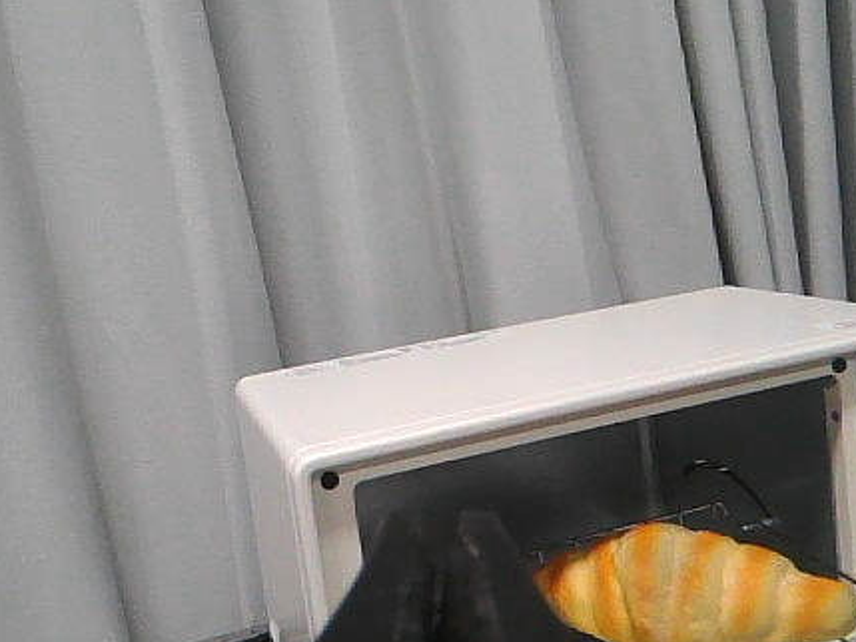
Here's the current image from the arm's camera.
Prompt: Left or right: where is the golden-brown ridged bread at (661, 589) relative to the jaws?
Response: right

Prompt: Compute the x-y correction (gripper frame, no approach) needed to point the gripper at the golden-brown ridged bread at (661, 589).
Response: 0.107 metres to the right; 0.209 metres down

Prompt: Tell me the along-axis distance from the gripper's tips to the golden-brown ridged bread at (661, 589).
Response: 0.280 metres

